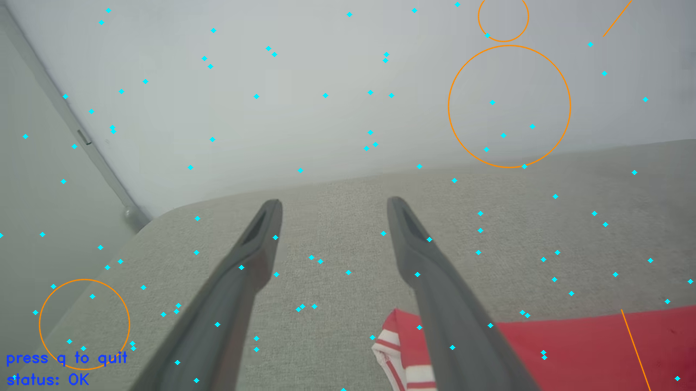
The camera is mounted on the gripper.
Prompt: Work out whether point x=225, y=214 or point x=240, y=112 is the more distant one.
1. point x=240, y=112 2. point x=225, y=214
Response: 1.

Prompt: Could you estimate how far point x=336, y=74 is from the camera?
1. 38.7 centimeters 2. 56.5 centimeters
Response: 2.

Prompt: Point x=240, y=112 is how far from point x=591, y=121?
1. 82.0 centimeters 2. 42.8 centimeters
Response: 1.

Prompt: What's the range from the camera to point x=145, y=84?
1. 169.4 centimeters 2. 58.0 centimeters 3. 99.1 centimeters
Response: 2.

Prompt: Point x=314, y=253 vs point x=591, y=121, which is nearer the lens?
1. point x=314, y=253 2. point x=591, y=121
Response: 1.

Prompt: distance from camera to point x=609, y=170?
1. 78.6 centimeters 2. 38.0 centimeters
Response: 2.

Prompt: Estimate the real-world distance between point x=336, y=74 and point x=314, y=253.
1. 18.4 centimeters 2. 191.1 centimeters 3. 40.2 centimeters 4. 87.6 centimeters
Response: 3.

